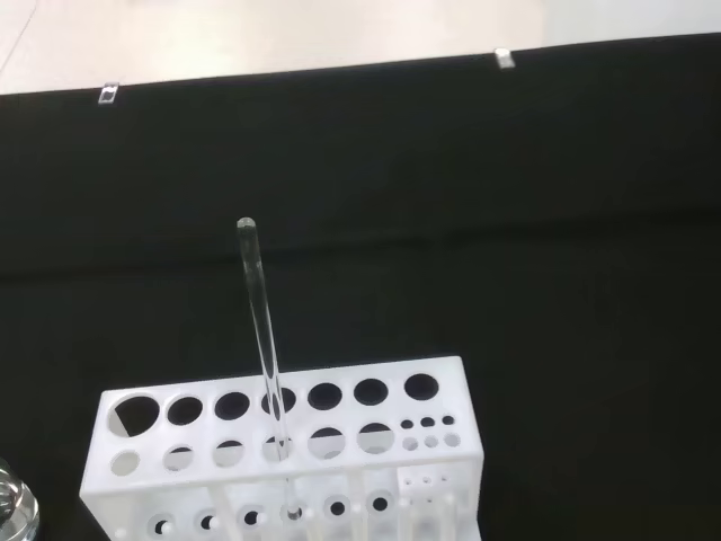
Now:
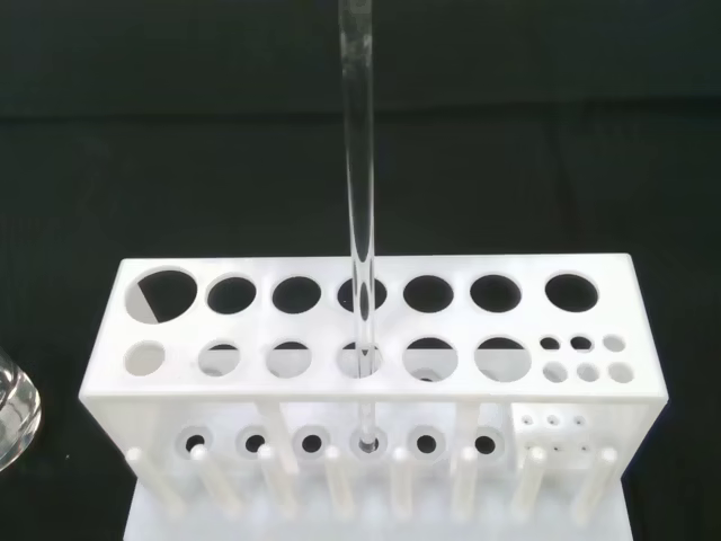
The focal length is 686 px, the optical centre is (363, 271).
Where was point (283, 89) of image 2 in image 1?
[216, 236]
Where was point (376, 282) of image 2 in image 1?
[287, 392]
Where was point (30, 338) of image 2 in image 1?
[25, 458]
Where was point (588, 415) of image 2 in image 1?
[449, 473]
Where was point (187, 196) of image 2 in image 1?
[143, 331]
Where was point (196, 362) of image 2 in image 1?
[162, 462]
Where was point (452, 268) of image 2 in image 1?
[340, 376]
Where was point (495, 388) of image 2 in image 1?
[370, 459]
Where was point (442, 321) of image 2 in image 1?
[334, 415]
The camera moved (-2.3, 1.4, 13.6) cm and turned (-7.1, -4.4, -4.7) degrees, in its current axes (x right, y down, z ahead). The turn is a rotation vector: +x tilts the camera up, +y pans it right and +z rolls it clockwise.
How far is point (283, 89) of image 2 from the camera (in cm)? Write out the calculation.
In image 1: (216, 236)
Lens distortion: small
Corrected for the turn = (216, 236) rotated by (7.1, 4.4, 4.7) degrees = (275, 141)
Disparity in y = 141 − 89 = 52 px
Pixels from centre = 141 − 271 = -130 px
Depth = (focal length × move down − pixels from centre × move ahead) ÷ disparity = (686 × 1.4 − (-130) × 13.6) ÷ 52 = (960.4 − (-1768)) ÷ 52 = 2728.4 ÷ 52 = 52.5 cm
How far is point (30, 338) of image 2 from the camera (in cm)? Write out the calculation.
In image 1: (25, 458)
Lens distortion: small
Corrected for the turn = (25, 458) rotated by (7.1, 4.4, 4.7) degrees = (85, 340)
Disparity in x = 85 − 30 = 55 px
Pixels from centre = 85 − 363 = -278 px
Depth = (focal length × move right − pixels from centre × move ahead) ÷ disparity = (686 × (-2.3) − (-278) × 13.6) ÷ 55 = (-1577.8 − (-3780.8)) ÷ 55 = 2203 ÷ 55 = 40.1 cm
